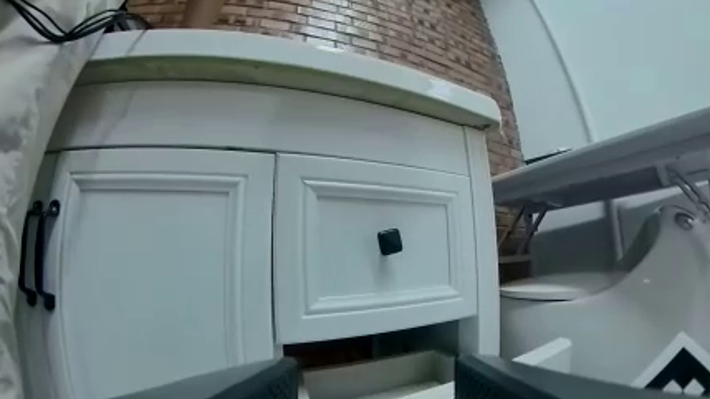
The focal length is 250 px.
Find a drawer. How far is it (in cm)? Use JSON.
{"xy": [338, 285], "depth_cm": 28.2}
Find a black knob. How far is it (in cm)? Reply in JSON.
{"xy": [389, 240], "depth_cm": 29.3}
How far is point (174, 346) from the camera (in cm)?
20.7
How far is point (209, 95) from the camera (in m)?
0.25
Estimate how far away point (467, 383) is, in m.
0.08
